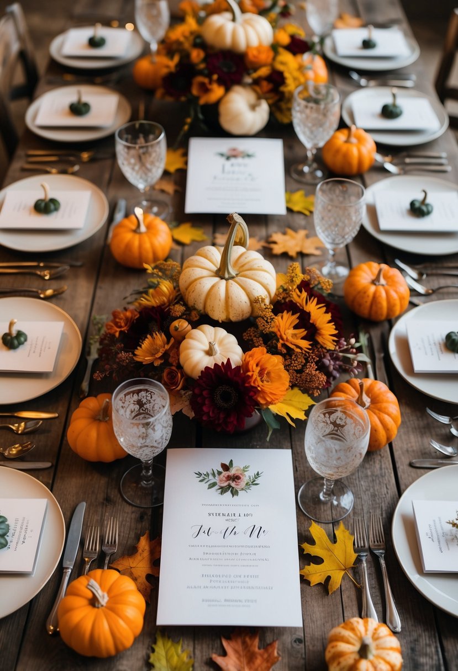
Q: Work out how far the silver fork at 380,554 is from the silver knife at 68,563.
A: 377 mm
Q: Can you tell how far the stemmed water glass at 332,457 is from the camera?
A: 1189 mm
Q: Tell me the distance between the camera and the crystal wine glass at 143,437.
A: 1188 mm
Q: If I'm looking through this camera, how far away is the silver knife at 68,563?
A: 1184 mm
